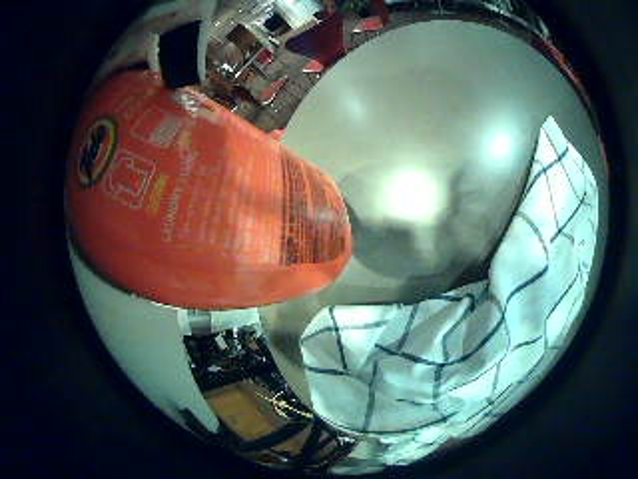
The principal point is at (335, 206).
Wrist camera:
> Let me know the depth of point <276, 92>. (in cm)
Approximately 122.4cm.
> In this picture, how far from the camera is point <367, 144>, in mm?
167mm, roughly.
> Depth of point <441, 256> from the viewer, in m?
0.104m, roughly.
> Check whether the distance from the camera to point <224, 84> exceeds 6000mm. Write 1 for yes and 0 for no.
0
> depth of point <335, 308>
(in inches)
Depth: 4.4in.
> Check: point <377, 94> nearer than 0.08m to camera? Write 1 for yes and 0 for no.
0
